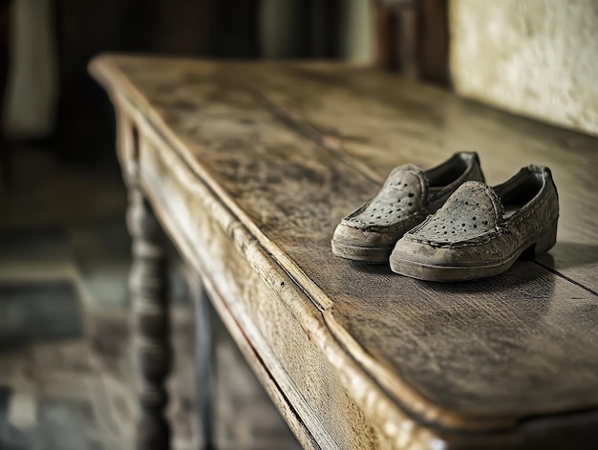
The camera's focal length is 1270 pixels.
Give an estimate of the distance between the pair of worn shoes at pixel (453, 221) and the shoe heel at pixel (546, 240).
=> Roughly 115 millimetres.
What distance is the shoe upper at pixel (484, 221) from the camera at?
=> The shoe upper at pixel (484, 221) sits about 1067 millimetres away.
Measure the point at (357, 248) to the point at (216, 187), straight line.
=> About 317 millimetres apart.
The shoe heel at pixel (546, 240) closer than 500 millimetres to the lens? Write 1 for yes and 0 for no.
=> 0
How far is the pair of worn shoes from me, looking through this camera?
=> 1071 millimetres or so.
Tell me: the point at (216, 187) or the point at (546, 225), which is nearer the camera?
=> The point at (546, 225) is in front.
